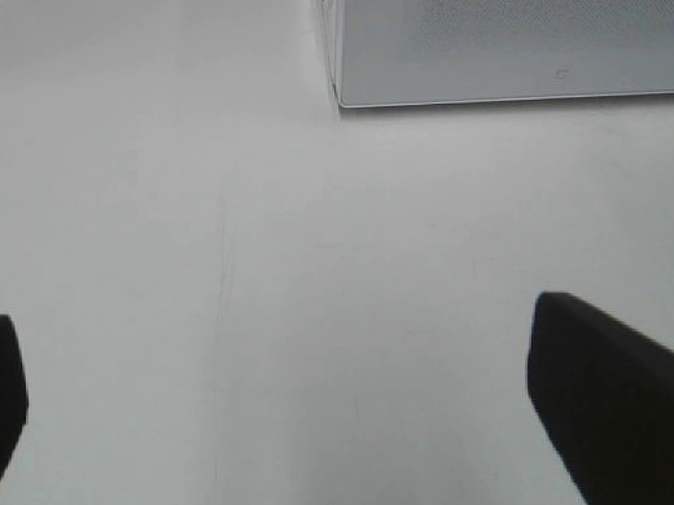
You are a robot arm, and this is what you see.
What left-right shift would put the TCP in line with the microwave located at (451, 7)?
Taken left-right from the claw, the microwave is located 128 mm to the right.
